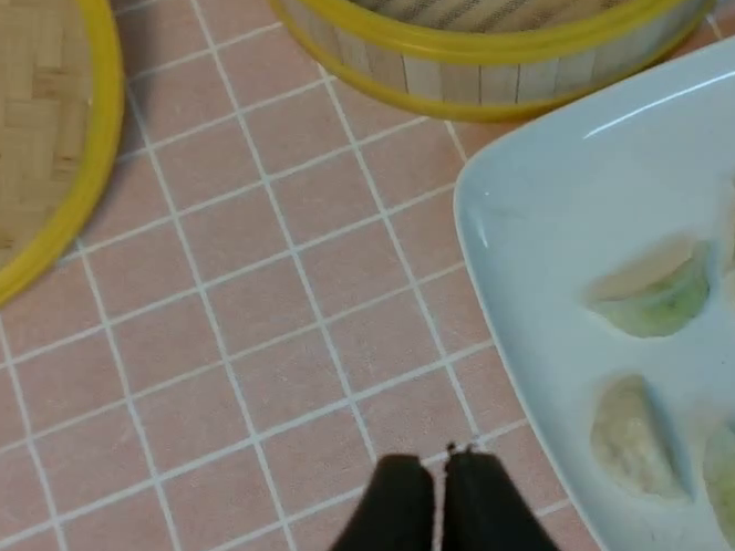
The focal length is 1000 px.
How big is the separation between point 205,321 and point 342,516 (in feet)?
0.370

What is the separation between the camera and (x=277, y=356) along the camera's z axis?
18.55 inches

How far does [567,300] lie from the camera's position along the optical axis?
18.10 inches

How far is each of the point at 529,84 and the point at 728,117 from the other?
4.02 inches

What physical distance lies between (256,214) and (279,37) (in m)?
0.097

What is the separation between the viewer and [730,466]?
43.1cm

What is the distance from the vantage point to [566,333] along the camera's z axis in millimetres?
456

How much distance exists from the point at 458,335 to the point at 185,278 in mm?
135

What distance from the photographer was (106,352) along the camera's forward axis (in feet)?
1.575

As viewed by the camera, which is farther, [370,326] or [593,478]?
[370,326]

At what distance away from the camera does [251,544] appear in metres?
0.448

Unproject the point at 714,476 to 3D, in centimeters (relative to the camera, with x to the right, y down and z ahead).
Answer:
(15.2, 8.8, 43.2)

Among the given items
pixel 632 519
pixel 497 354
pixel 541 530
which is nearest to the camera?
pixel 541 530

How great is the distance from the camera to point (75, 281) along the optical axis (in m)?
0.492

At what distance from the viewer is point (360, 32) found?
1.460 ft

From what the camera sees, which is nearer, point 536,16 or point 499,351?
point 499,351

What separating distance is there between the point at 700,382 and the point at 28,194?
331mm

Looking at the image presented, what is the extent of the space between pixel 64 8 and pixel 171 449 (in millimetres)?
221

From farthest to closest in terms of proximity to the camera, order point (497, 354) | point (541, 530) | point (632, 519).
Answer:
point (497, 354), point (632, 519), point (541, 530)

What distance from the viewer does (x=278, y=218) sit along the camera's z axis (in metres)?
0.491

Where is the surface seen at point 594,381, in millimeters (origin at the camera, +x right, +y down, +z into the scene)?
(103, 48, 448)

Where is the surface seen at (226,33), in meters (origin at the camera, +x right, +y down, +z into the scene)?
(-0.073, -0.125, 0.522)

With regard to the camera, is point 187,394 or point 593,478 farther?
point 187,394
